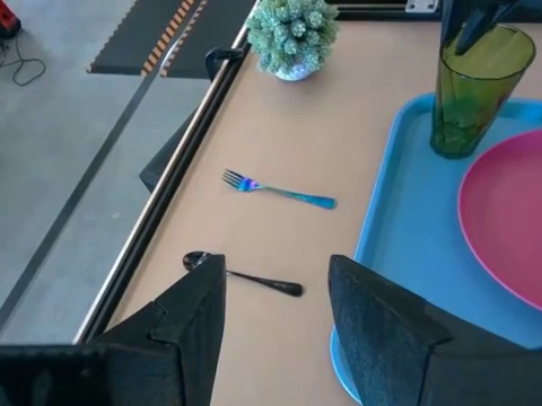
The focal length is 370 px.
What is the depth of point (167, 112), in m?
2.13
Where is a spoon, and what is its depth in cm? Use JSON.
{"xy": [290, 288], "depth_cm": 48.3}
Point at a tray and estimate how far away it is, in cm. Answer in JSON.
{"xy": [413, 248], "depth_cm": 46.2}
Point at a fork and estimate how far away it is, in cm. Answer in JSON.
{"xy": [239, 182], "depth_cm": 58.9}
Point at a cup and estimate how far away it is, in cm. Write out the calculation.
Location: (496, 67)
Opposite edges: (438, 65), (500, 105)
Span in pixels = √((500 − 438)² + (105 − 65)²) = 74 px
Physical span ≈ 8.3 cm
Distance from the camera = focal length × physical span ÷ span in pixels = 370 × 8.3 ÷ 74 = 41.5 cm
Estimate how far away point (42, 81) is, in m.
2.69
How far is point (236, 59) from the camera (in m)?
0.73
